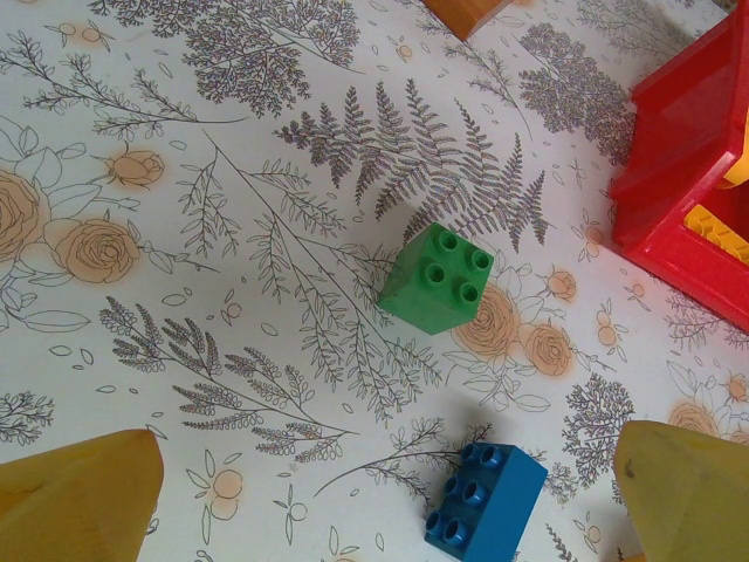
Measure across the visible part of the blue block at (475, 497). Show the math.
Physical span ≈ 3.7 cm
Edges: (444, 485), (527, 519)
Apparent span = √((527 − 444)² + (519 − 485)²) = 90 px
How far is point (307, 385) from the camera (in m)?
0.193
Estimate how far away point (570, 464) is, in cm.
22.6
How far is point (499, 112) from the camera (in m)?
0.276
